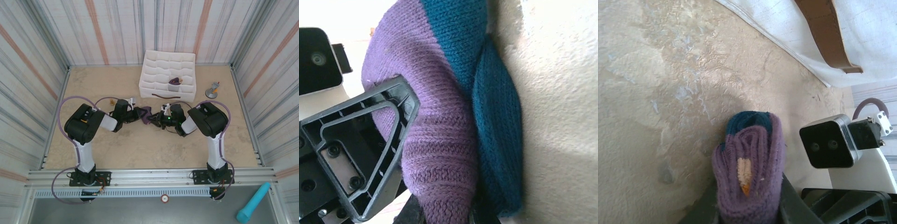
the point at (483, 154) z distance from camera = 77 millimetres
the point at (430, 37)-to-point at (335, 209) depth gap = 45 millimetres
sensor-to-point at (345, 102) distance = 114 millimetres
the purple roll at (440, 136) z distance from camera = 75 millimetres
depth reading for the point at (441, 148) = 74 millimetres
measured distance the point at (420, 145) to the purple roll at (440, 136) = 8 millimetres
